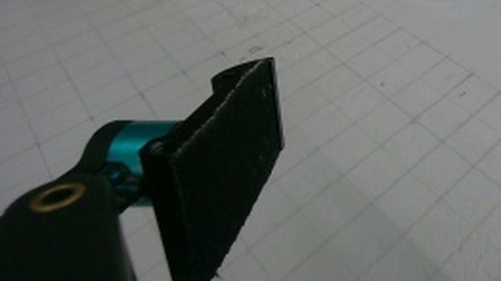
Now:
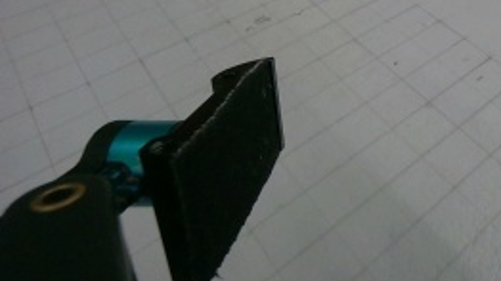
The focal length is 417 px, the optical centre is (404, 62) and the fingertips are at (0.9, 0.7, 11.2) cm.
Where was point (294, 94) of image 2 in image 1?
[287, 119]
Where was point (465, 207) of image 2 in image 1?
[451, 216]
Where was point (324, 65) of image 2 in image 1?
[314, 90]
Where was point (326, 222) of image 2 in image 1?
[319, 238]
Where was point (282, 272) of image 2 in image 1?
out of view
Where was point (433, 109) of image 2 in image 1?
[418, 126]
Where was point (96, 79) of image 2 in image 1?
[99, 113]
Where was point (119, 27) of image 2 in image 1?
[120, 64]
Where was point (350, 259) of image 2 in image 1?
[343, 271]
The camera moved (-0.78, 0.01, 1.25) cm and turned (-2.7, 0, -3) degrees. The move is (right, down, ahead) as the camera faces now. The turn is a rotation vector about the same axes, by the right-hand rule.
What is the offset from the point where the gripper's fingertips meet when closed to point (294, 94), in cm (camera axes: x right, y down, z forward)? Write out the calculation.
Match in image 1: (287, 119)
Lens distortion: small
With the camera's turn undone = (287, 119) rotated by (2.7, 0, 3) degrees = (285, 93)
Parallax in x = 285 - 294 = -9 px, too small to triangulate
Depth by eye: about 20.1 cm
Right of the camera = (x - centre x) * depth / focal length = (294 - 404) * 20.1 / 417 = -5.3 cm
Down from the camera = (y - centre y) * depth / focal length = (94 - 62) * 20.1 / 417 = 1.5 cm
From the fingertips = (right, down, depth) - fingertips = (-5.3, 1.5, 20.1) - (0.9, 0.7, 11.2) = (-6.2, 0.8, 8.9) cm
If I closed now, would that point be between the fingertips? no
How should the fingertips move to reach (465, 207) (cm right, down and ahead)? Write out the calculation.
Match in image 1: (451, 216)
Lens distortion: small
With the camera's turn undone = (451, 216) rotated by (2.7, 0, 3) degrees = (443, 196)
Parallax in x = 443 - 465 = -22 px
Pixels from centre = 443 - 404 = 39 px
Depth = (focal length * move right - pixels from centre * move ahead) / parallax = (417 * (-0.78) - 39 * 1.25) / (-22) = (-325.26 - 48.75) / (-22) = -374.01 / (-22) = 17.0 cm
Right of the camera = (x - centre x) * depth / focal length = (465 - 404) * 17.0 / 417 = 2.5 cm
Down from the camera = (y - centre y) * depth / focal length = (207 - 62) * 17.0 / 417 = 5.9 cm
From the fingertips = (right, down, depth) - fingertips = (2.5, 5.9, 17.0) - (0.9, 0.7, 11.2) = (1.6, 5.2, 5.8) cm
If I closed now, would that point be between the fingertips? no
